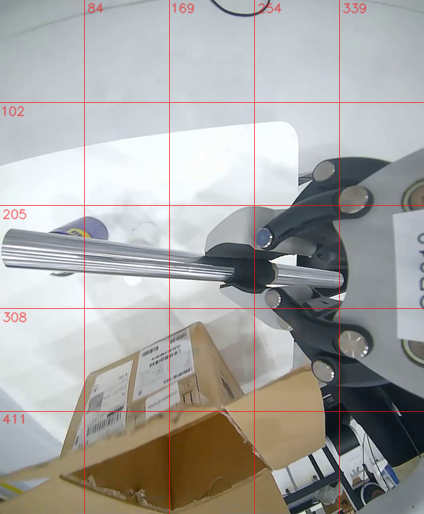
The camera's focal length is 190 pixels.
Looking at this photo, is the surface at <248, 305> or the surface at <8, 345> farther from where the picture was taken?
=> surface at <8, 345>
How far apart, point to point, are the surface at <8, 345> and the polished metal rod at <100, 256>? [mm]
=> 376
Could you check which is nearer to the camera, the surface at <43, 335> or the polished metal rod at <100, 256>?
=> polished metal rod at <100, 256>
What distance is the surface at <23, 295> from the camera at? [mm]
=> 274
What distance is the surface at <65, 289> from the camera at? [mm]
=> 288
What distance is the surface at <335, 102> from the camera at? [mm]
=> 802
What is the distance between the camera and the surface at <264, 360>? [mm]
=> 460
